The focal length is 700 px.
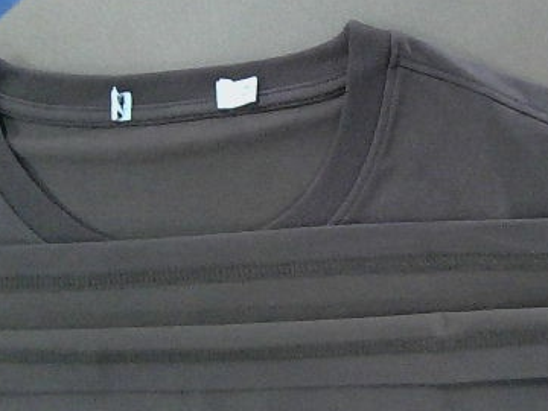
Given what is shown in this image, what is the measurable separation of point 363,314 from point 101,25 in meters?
0.18

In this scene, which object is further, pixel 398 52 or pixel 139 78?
pixel 139 78

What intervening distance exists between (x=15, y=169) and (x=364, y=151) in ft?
0.53

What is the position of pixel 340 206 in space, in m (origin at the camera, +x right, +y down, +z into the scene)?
(0.030, 0.000, 0.313)

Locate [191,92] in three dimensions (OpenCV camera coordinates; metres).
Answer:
(-0.037, -0.052, 0.327)

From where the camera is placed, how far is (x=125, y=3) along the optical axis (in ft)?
1.09

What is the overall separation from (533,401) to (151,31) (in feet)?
0.78

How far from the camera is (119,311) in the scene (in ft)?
1.09

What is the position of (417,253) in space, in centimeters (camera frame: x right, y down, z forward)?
(6.4, 2.1, 30.7)

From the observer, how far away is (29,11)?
0.34 meters

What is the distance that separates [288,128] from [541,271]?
0.13 meters

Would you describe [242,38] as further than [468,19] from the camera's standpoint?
Yes

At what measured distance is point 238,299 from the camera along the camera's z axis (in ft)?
1.06

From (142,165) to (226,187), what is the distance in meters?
0.04

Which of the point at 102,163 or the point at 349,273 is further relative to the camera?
the point at 102,163

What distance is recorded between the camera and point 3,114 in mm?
341

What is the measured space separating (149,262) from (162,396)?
6.1cm

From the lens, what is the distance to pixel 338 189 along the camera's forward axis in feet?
1.03

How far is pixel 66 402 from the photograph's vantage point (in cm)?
33.8

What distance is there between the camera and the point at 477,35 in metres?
0.30

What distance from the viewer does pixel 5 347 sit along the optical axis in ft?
1.13
